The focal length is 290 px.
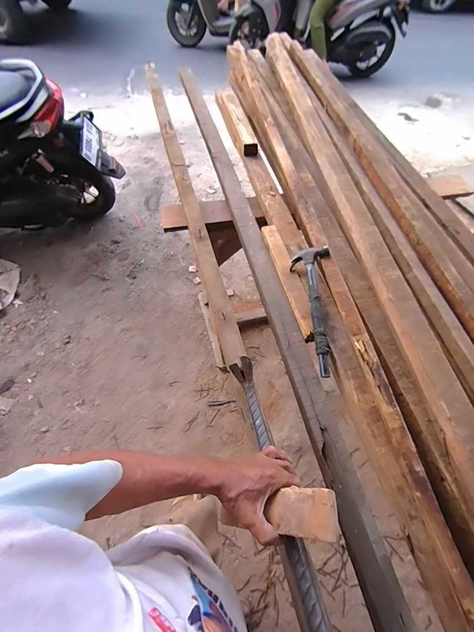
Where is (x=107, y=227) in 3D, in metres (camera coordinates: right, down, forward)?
(-0.879, -0.601, 1.958)

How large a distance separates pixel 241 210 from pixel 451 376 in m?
0.716

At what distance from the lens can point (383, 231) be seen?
2.600 ft

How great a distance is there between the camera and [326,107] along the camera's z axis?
1129 millimetres

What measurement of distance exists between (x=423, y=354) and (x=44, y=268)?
6.575 ft

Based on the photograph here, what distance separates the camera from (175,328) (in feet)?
5.310

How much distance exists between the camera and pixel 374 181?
3.076 ft

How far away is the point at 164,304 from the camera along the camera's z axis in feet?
5.576

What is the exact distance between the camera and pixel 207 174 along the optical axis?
7.477ft

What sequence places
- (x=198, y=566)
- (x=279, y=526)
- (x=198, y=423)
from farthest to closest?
(x=198, y=423), (x=198, y=566), (x=279, y=526)

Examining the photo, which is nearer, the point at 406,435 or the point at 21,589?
the point at 21,589

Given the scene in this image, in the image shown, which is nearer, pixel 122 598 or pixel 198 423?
pixel 122 598

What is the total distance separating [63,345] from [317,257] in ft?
4.644

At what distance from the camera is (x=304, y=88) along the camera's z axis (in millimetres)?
1170

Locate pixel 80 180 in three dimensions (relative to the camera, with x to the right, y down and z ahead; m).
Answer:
(-0.953, -0.827, 1.761)

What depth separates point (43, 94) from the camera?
124.4 cm

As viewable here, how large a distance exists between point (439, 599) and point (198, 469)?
472 mm

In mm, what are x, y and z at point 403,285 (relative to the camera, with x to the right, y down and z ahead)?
(395, -73, 687)

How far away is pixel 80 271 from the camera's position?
1786 mm

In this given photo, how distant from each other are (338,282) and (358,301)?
0.072 meters

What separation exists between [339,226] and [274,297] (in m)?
0.308

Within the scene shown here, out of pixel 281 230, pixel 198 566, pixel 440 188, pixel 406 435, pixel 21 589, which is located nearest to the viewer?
pixel 21 589

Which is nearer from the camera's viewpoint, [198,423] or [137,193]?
[198,423]
